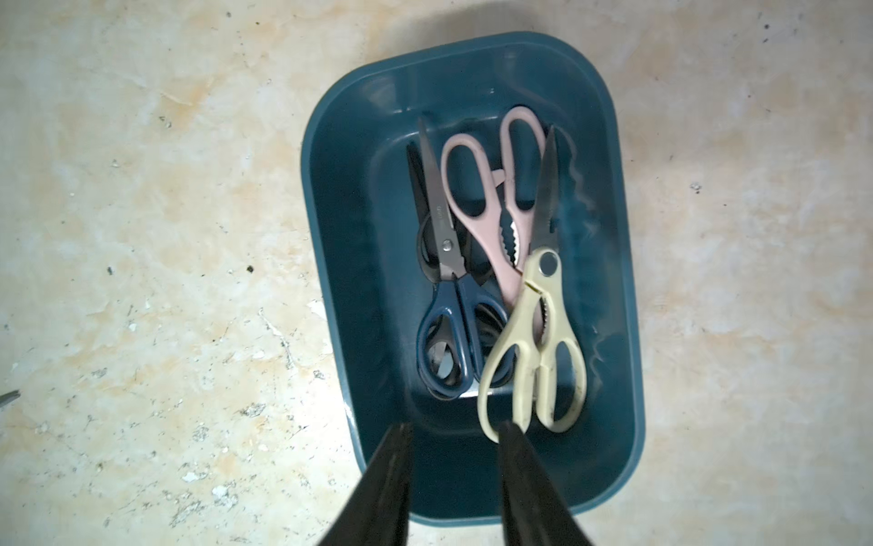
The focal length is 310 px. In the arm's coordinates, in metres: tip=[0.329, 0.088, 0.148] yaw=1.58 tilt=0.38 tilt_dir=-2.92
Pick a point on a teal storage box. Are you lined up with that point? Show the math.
Teal storage box: pixel (609, 265)
Spot straight below the gripper: (461, 335)
Offset right in the picture ≈ 0.082 m
Offset up in the picture ≈ 0.045 m
Picture right, in the arm's axes = (cos(yaw), sin(yaw)) = (cos(1.58), sin(1.58)) = (-0.009, 1.000)
Picture up, in the arm's axes = (-sin(yaw), cos(yaw)) = (-1.000, -0.009)
Move = offset right × picture right + offset up × picture up = 0.082 × (-0.009, 1.000) + 0.045 × (-1.000, -0.009) = (-0.046, 0.082) m
Target = tip + move = (0.329, 0.088) + (-0.046, 0.082) = (0.283, 0.170) m
Length of the move = √((-0.046)² + 0.082²) = 0.094 m
Lined up (within 0.02 m)? 0.094 ≥ 0.02, so no
